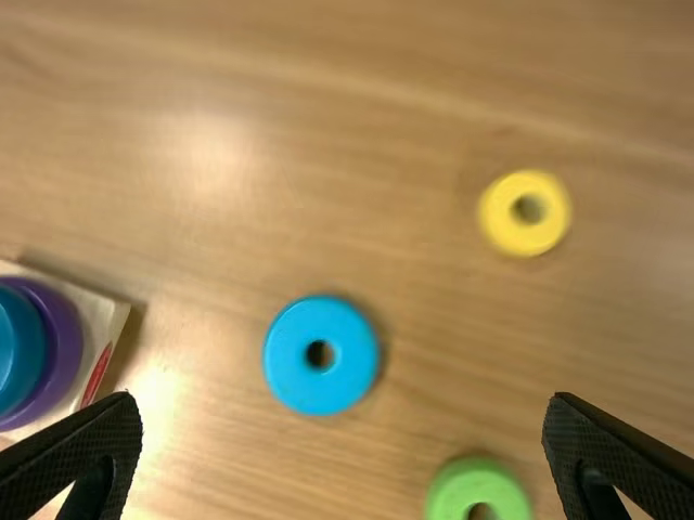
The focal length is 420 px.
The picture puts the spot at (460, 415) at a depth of 0.231 meters.
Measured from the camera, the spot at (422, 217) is 0.248 meters away.
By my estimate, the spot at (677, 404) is 0.230 meters from the camera.
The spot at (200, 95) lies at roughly 0.263 meters from the camera.
